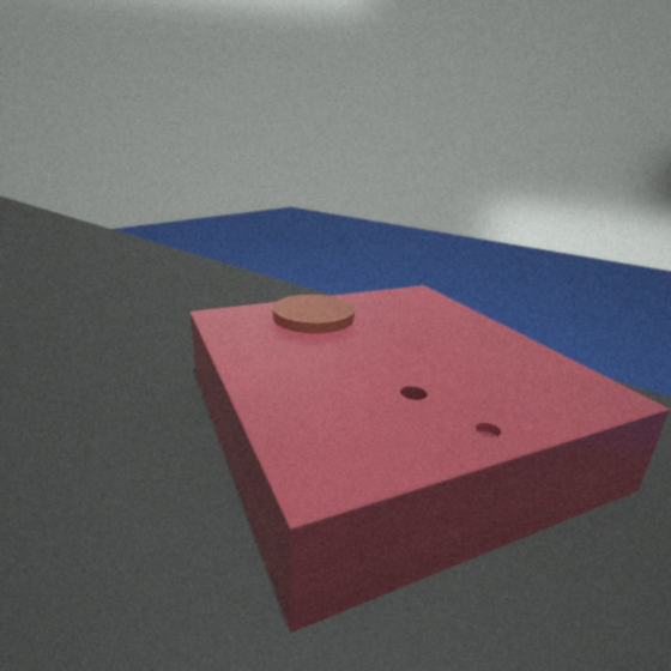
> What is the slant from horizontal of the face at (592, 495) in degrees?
90 deg
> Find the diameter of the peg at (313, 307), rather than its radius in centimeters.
5.1cm
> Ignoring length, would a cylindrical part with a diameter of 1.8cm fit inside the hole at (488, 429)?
No
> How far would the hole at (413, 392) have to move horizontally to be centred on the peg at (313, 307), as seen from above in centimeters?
10.2cm
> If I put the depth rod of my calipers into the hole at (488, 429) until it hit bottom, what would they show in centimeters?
0.4cm
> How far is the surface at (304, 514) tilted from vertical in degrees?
89 deg
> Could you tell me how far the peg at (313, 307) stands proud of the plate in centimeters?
0.7cm
